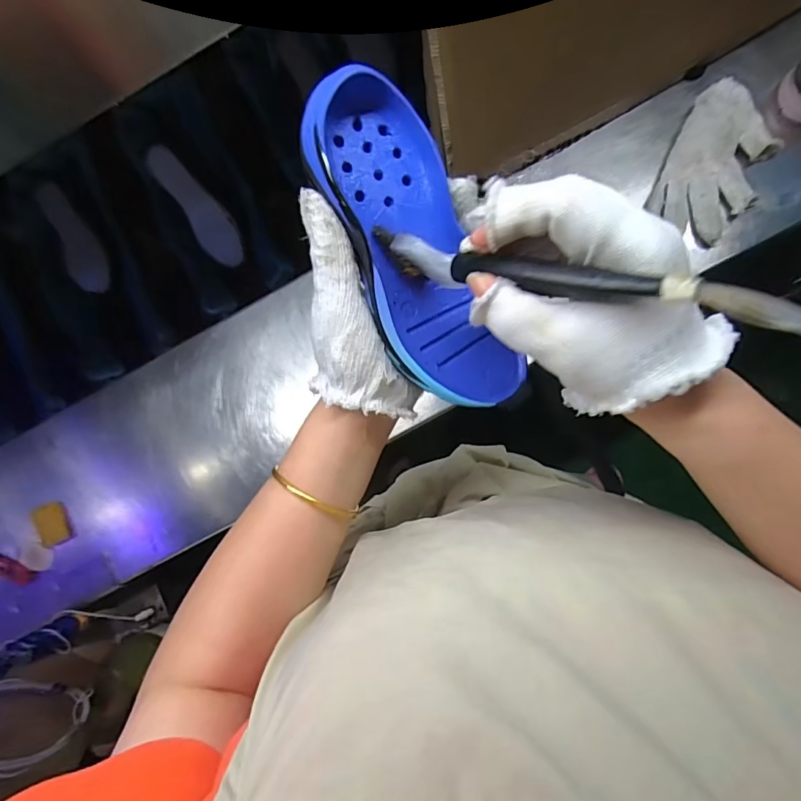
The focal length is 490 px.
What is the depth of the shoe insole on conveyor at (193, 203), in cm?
66.8
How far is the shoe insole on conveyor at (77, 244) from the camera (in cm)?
68.8
